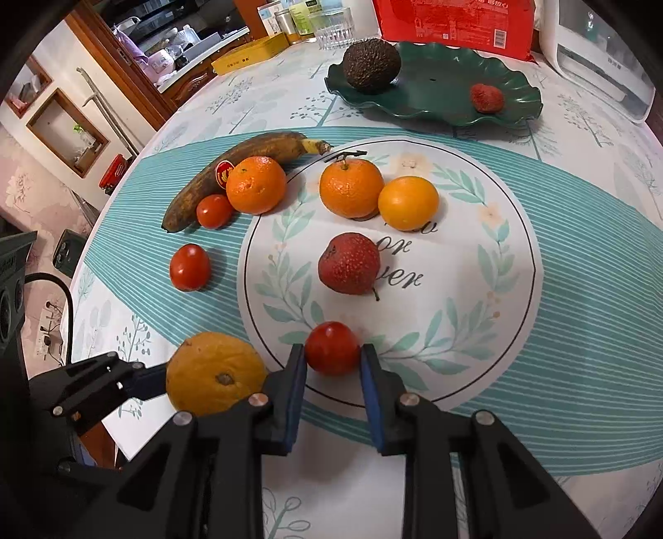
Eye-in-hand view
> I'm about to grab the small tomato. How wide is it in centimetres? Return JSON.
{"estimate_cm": 2.6}
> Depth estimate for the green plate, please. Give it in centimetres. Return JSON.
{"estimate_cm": 18.6}
